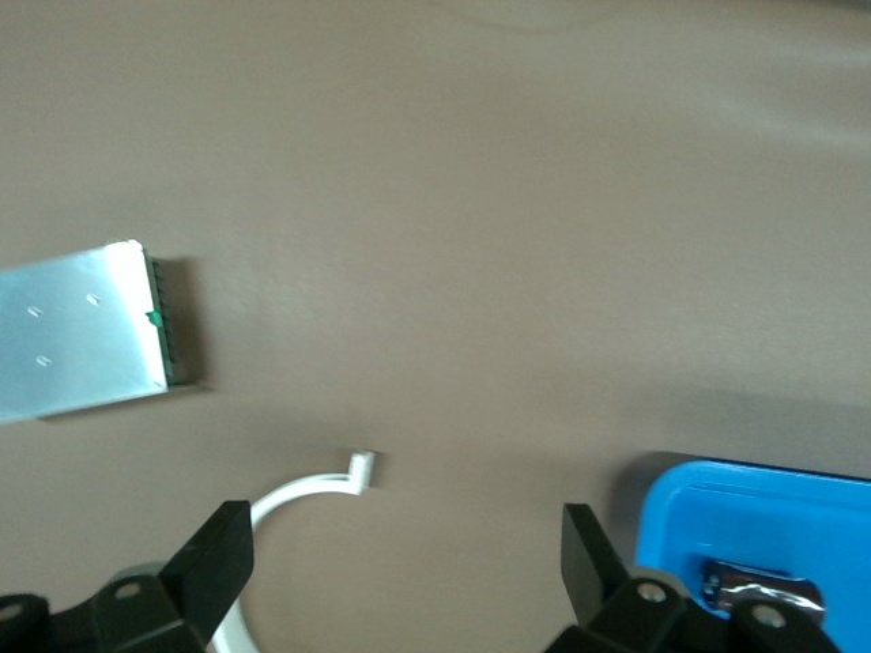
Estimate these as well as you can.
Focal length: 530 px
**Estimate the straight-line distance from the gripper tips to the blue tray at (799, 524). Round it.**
12 in

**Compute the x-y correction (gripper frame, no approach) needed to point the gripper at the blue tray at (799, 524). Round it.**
10 in right, 3 in down

